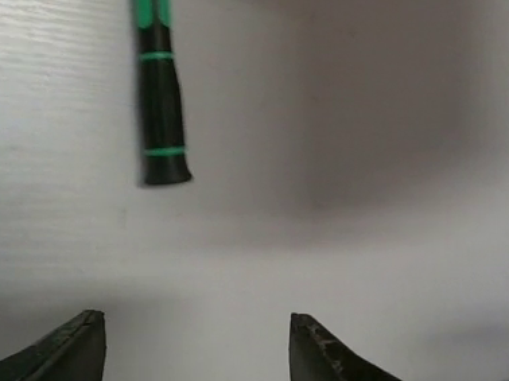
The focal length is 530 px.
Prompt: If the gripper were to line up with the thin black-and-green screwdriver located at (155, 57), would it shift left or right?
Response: left

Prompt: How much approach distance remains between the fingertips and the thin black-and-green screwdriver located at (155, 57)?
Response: 10.2 cm

